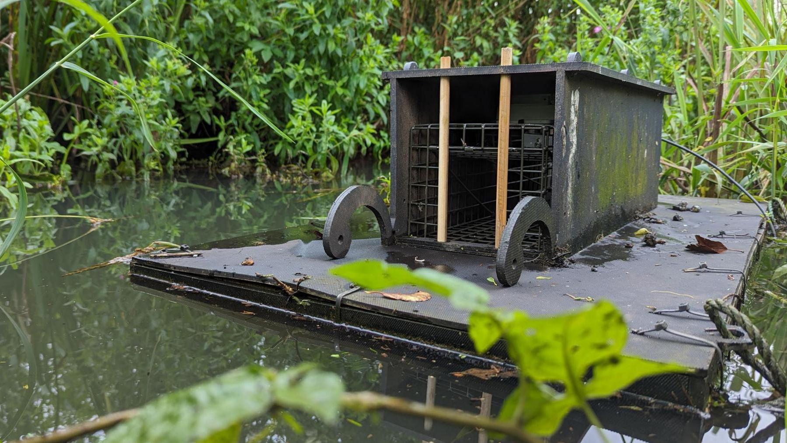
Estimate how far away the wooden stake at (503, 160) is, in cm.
119.7
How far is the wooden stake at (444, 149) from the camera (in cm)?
124.0
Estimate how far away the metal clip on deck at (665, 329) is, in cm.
94.6
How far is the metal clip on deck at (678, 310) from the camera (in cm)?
99.7
